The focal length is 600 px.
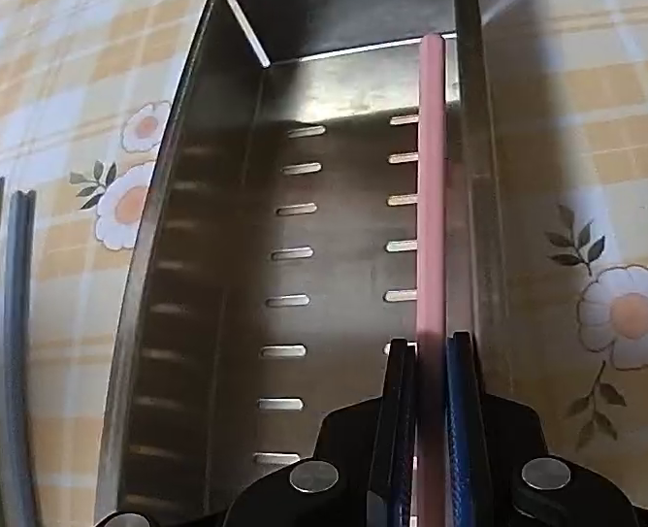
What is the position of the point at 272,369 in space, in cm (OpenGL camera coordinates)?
(-1.6, -3.1, -17.4)

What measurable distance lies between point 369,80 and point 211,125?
61 mm

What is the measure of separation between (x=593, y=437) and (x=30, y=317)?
20.0cm

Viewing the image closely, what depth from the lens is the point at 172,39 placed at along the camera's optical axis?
263mm

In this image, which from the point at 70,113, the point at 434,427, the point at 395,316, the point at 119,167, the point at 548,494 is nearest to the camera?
the point at 548,494

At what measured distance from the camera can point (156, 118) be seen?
0.787 ft

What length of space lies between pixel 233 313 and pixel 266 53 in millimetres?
105

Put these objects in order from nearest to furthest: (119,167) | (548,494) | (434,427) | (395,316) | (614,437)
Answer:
(548,494) < (434,427) < (614,437) < (395,316) < (119,167)

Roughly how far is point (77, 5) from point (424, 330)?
0.303 metres

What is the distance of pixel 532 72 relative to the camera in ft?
0.625

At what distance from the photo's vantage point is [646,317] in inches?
5.69

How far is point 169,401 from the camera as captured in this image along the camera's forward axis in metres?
0.154

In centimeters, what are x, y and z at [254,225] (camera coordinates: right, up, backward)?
(-2.3, 1.2, -19.8)

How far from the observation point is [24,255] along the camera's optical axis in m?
0.231

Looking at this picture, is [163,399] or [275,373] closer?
[163,399]

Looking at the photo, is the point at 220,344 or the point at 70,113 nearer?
the point at 220,344

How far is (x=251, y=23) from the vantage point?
0.212 meters

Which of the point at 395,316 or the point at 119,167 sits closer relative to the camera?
the point at 395,316

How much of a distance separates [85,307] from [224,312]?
6.3cm

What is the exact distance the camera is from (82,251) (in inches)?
8.69

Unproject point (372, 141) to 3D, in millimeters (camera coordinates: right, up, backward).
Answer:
(16, 41, -198)

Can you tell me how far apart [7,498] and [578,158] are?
22.9 cm

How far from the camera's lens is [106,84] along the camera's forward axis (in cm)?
26.4
